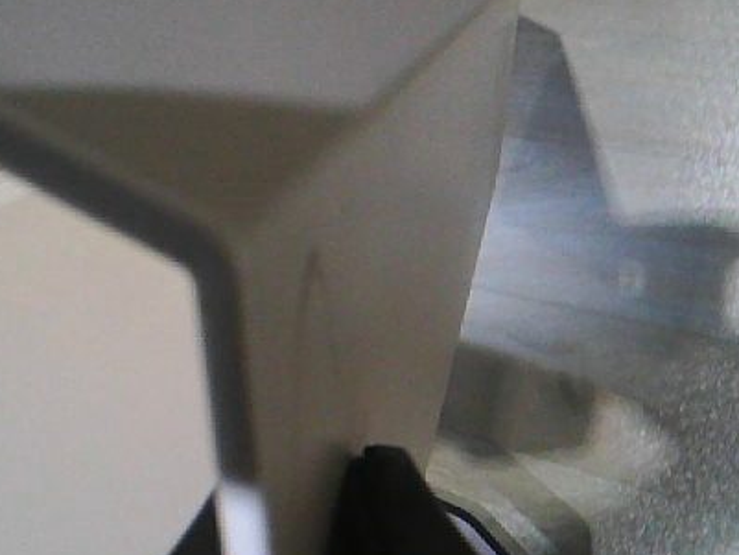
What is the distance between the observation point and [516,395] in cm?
77.4

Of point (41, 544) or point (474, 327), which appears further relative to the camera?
point (474, 327)

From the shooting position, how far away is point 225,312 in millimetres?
78

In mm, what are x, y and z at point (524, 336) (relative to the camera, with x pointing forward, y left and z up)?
(766, -128, -49)

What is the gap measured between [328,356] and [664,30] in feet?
2.198

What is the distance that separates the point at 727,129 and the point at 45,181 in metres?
0.692

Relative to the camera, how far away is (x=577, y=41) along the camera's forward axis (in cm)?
73.6

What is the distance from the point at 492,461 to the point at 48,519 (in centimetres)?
55.5

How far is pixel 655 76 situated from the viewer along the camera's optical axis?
2.347 feet

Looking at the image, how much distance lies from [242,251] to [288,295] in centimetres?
1.6

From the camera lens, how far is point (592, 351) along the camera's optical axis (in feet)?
2.444

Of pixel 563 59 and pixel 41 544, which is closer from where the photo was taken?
pixel 41 544

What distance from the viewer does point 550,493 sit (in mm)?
763

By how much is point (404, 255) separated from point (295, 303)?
0.068m

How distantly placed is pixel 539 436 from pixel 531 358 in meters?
0.064

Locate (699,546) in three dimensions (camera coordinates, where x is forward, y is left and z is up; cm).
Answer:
(72.1, -25.2, -20.7)

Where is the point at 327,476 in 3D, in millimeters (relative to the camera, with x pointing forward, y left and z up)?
(115, 5, -25)

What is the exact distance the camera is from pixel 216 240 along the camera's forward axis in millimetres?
75

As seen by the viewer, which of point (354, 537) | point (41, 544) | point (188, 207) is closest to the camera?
point (188, 207)

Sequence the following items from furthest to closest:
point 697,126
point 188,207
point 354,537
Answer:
point 697,126, point 354,537, point 188,207

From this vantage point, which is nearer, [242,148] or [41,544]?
[242,148]

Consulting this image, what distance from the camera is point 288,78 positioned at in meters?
0.121

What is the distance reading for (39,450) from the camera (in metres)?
0.287
